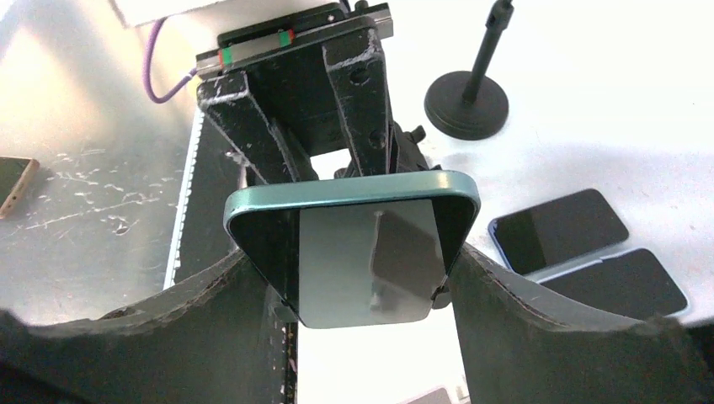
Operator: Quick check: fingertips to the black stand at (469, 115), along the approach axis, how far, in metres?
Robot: Estimated 0.307 m.
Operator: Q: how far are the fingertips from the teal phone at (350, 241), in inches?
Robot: Close to 1.7 in.
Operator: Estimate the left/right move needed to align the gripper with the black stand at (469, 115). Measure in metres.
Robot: About 0.144 m to the right.
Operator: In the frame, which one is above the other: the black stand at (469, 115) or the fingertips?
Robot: In the frame, the black stand at (469, 115) is above the fingertips.
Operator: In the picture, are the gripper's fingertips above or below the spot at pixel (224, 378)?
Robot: In the picture, the gripper's fingertips are above the spot at pixel (224, 378).
